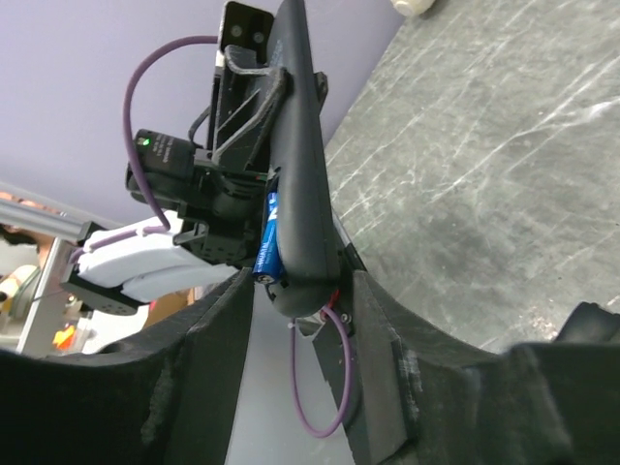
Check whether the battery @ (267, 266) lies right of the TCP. no
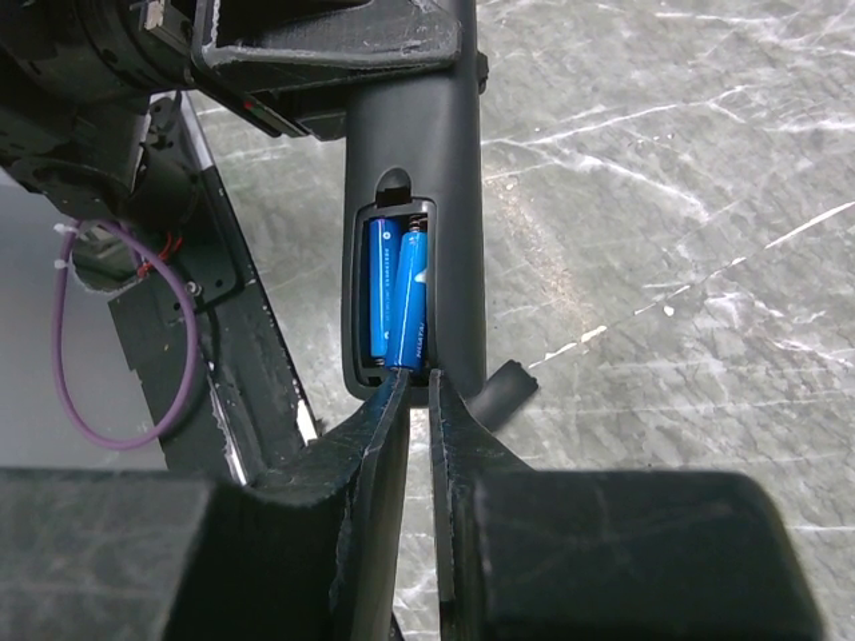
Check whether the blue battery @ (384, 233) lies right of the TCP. no
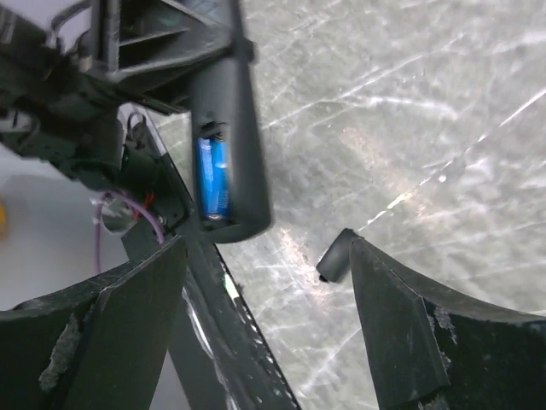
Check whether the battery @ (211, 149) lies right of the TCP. no
